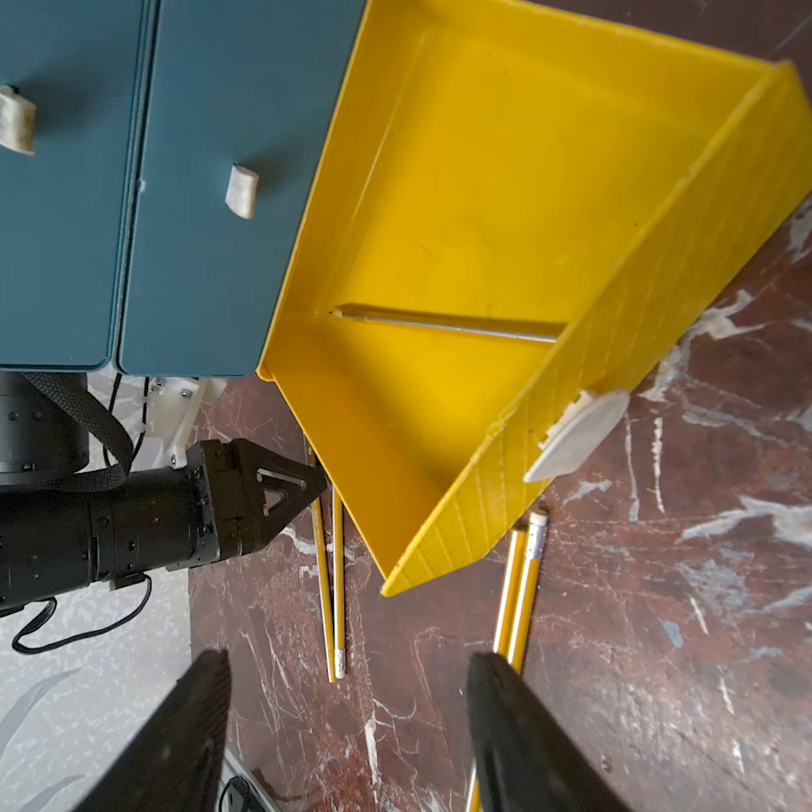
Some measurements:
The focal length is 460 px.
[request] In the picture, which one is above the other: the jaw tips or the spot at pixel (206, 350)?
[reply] the spot at pixel (206, 350)
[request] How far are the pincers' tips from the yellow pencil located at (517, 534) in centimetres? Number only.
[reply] 13.7
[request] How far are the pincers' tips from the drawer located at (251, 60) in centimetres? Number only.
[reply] 18.9
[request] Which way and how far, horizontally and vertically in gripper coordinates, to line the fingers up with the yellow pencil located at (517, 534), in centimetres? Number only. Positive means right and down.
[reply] [7.7, 5.3]
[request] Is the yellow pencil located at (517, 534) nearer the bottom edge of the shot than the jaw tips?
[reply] no
